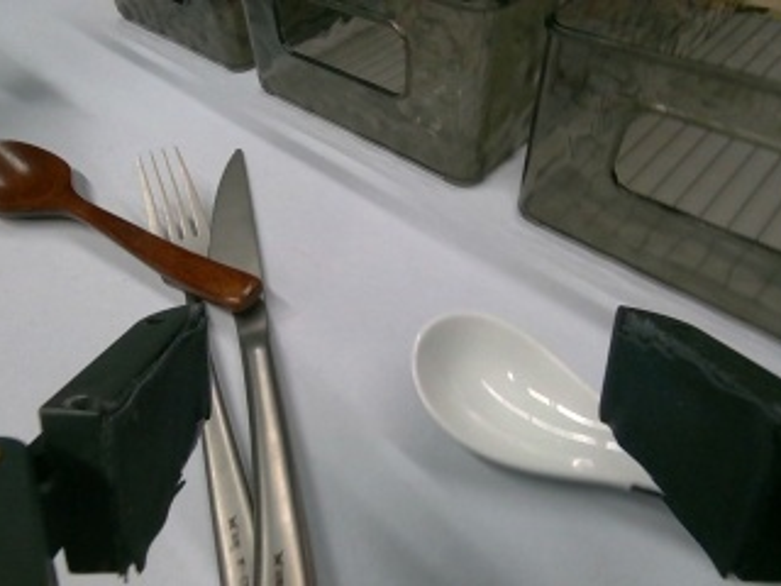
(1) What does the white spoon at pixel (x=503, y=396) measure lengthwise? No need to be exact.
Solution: It measures roughly 7 cm.
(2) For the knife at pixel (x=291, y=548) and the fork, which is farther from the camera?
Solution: The more distant is the fork.
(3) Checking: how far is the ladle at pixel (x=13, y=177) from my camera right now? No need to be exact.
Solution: Its depth is about 23 cm.
